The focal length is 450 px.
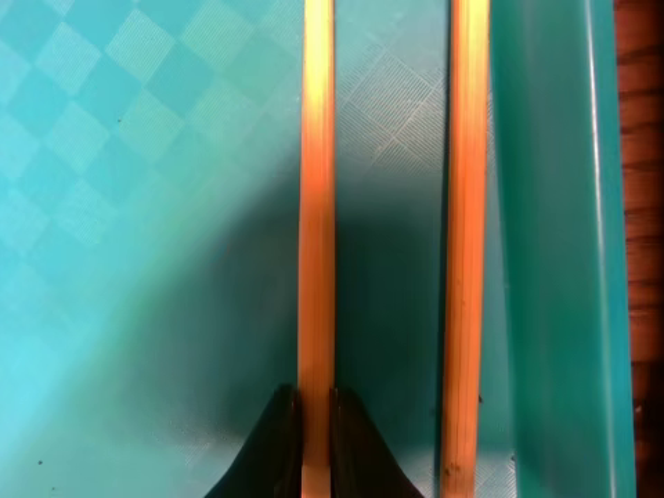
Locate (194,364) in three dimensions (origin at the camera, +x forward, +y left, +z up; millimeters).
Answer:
(101, 31, -26)

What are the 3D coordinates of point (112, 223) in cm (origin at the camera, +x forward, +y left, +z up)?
(10.0, 5.0, 0.6)

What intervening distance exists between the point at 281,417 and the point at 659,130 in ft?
0.297

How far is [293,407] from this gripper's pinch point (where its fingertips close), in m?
0.017

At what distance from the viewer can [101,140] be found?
99 millimetres

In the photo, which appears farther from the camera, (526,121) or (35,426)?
(35,426)

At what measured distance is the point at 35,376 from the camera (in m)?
0.106

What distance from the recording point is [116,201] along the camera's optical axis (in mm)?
100

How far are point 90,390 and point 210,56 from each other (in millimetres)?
82

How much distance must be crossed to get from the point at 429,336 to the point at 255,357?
38mm

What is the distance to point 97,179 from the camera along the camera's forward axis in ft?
0.328

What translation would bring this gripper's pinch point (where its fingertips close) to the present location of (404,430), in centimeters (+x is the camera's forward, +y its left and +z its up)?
(0.2, -2.0, -0.5)

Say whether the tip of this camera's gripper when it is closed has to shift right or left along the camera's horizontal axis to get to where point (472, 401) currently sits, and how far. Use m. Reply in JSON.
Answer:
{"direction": "right", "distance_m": 0.032}

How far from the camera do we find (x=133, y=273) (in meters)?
0.101

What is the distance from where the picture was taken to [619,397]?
80 millimetres

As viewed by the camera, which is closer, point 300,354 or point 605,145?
point 605,145

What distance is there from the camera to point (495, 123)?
0.090 meters

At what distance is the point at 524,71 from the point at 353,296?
0.178 feet

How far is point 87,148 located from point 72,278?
0.030 metres

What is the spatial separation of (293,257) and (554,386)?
0.057m

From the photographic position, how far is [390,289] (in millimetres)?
95

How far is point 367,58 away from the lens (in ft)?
0.302

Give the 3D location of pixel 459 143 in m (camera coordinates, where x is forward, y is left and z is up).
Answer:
(0.088, -0.025, 0.020)

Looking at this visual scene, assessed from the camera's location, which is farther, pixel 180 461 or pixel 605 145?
pixel 180 461
